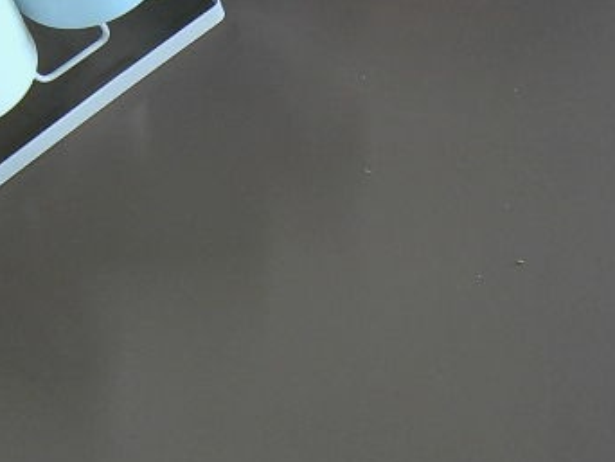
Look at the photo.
[INFO] real distance the surface at x=89, y=24 to the surface at x=412, y=248: 7 in
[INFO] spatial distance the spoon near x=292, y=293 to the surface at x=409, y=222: Not found
[INFO] cup rack visible: True
